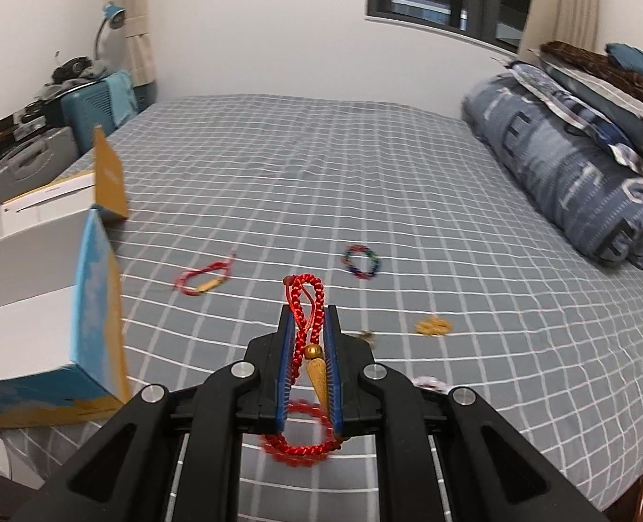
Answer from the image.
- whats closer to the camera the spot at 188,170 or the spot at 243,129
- The spot at 188,170.
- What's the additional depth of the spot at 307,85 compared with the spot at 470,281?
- 62.7cm.
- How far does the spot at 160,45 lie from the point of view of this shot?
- 89.0cm.
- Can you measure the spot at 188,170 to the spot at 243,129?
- 30.8cm.
